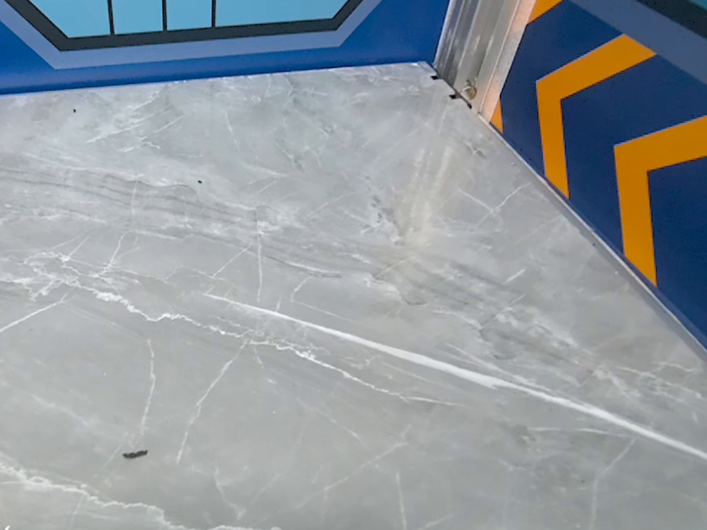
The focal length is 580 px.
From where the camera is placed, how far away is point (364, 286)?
0.901 feet

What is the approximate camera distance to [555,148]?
1.487 feet

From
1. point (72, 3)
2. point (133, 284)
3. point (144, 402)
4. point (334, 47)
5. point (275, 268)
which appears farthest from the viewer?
point (334, 47)

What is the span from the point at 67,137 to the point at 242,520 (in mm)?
247

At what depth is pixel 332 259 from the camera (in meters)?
0.28

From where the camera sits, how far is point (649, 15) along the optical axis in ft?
1.27

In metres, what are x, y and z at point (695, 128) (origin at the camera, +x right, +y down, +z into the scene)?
(0.165, -0.061, 0.367)

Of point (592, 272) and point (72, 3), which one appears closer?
point (592, 272)

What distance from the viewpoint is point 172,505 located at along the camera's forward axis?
178 mm

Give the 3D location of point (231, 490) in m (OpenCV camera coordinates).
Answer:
(-0.041, 0.071, 0.187)

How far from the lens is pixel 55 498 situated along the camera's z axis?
0.17 meters

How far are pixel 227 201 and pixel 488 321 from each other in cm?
13.7

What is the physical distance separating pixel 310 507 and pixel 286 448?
2.3 centimetres

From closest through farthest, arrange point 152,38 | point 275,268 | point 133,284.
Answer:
point 133,284
point 275,268
point 152,38

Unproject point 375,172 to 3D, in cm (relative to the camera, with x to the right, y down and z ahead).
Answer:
(0.7, -4.6, 34.5)

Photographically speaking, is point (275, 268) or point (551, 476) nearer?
point (551, 476)

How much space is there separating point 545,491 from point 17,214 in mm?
257

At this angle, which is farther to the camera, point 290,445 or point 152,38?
point 152,38

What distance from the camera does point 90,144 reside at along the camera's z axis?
322 millimetres

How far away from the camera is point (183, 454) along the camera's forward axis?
7.57 inches

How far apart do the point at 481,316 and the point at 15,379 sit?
0.646 feet

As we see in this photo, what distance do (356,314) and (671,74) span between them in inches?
8.88

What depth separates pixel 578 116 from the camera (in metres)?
0.43
